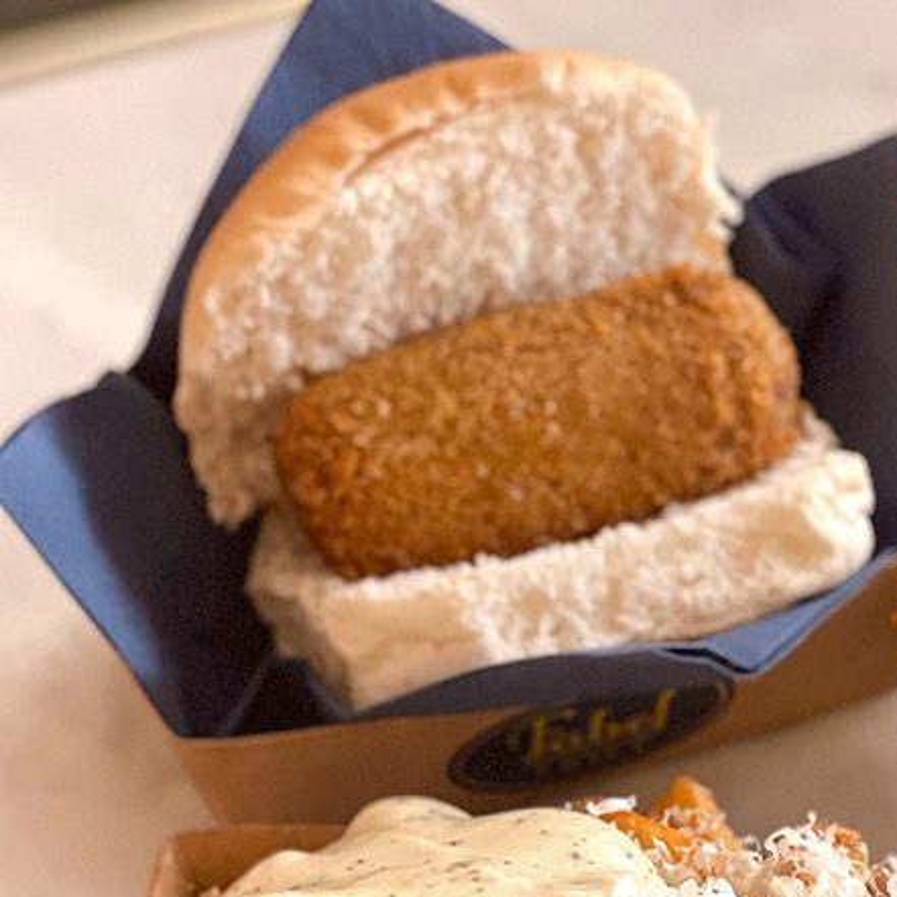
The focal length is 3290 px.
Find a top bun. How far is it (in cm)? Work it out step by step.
Pixel: (432, 232)
Endpoints: (180, 367), (684, 98)
Size in the image = sqrt((684 - 180)^2 + (367 - 98)^2) = 571 px
Real size ≈ 9.7 cm
Depth = focal length * real size / size in the image = 3290 * 9.7 / 571 = 55.9 cm
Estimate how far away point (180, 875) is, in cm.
51.0
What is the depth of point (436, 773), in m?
0.54
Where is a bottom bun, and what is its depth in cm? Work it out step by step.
Pixel: (576, 582)
Endpoints: (277, 637), (869, 521)
Size in the image = sqrt((869 - 277)^2 + (637 - 521)^2) = 603 px
Real size ≈ 10.1 cm
Depth = focal length * real size / size in the image = 3290 * 10.1 / 603 = 55.1 cm
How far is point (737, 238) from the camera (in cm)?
60.3
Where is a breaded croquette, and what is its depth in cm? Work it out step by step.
Pixel: (542, 422)
Endpoints: (285, 491), (794, 352)
Size in the image = sqrt((794 - 285)^2 + (491 - 352)^2) = 528 px
Real size ≈ 8.9 cm
Depth = focal length * real size / size in the image = 3290 * 8.9 / 528 = 55.5 cm
